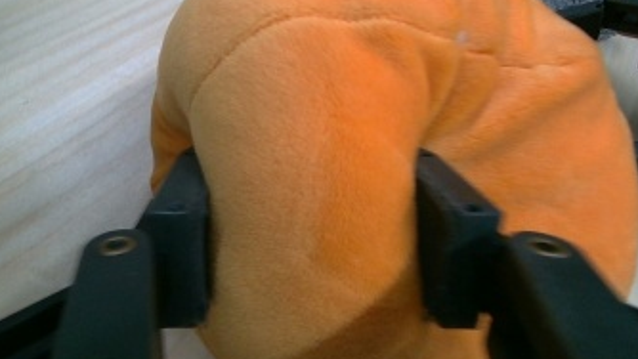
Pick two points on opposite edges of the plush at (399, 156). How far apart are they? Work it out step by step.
Actual size ≈ 13.2 cm
Opposite edges: (155, 156), (633, 156)
Size in pixels = 633 − 155 = 478 px
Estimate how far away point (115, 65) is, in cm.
15.8
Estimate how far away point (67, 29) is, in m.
0.160
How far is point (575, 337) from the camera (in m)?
0.050
